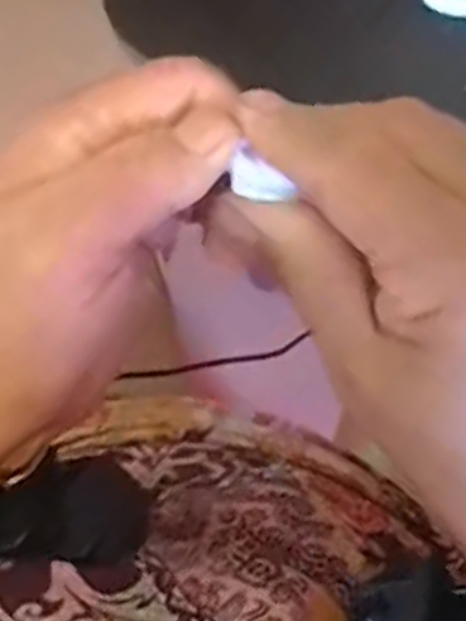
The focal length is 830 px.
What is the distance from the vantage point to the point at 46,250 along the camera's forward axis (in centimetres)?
19.6

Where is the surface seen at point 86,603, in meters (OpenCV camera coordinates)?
(-0.043, 0.087, 0.255)

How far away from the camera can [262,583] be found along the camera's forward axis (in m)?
0.283

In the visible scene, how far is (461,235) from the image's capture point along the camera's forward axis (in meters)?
0.175

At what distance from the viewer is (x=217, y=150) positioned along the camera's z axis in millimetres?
212

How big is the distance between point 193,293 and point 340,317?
49.7 centimetres

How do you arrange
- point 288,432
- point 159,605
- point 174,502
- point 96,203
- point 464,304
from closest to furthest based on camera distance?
point 464,304
point 96,203
point 159,605
point 174,502
point 288,432

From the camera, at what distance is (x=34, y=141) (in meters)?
0.209

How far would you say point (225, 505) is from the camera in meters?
0.326

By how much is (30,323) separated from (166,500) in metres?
0.143

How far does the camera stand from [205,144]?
0.212m

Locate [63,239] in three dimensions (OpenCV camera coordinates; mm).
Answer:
(-39, -17, 196)

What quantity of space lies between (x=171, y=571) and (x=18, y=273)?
130mm

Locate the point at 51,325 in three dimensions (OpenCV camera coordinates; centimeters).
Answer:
(-4.4, 0.3, 20.5)

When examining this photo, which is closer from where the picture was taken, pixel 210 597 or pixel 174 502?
pixel 210 597

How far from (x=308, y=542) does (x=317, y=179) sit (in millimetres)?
176

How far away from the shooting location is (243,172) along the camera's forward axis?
0.212 m

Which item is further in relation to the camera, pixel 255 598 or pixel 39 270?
pixel 255 598

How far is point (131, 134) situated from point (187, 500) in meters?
0.167

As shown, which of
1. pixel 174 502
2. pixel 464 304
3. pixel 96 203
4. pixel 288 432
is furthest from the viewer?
pixel 288 432

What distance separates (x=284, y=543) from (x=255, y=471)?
1.76 inches

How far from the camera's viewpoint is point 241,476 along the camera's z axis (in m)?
0.350

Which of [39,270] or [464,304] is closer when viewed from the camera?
[464,304]
